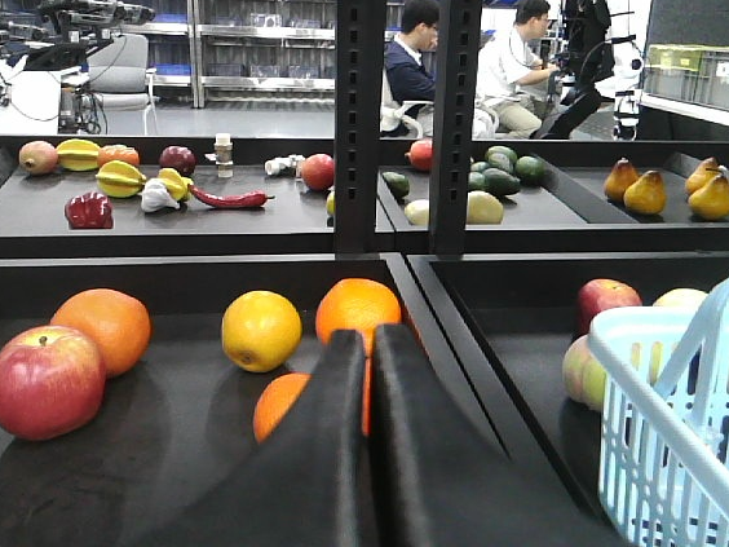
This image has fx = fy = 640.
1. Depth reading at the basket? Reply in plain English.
Looks like 33.5 cm.
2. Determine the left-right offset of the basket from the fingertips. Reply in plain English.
Best guess: 17.3 cm to the right.
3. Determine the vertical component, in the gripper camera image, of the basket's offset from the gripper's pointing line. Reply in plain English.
About 16.9 cm down.
